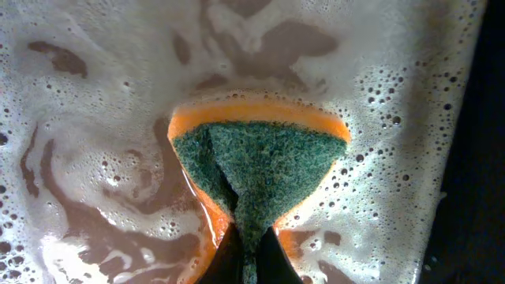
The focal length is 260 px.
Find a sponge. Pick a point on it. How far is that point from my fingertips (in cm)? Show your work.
Where the fingertips would meet: at (250, 233), depth: about 9.5 cm
Sponge: at (258, 147), depth: about 8.3 cm
Ahead = object depth - fingertip depth = 8.3 - 9.5 = -1.2 cm
Right of the fingertips: about 0.3 cm
Down from the fingertips: about -3.2 cm
Total distance = sqrt(ahead^2 + right^2 + down^2) = sqrt((-1.2)^2 + 0.3^2 + (-3.2)^2) = 3.4 cm
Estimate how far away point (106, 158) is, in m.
0.09
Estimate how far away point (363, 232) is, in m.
0.10
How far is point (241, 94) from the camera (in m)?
0.09
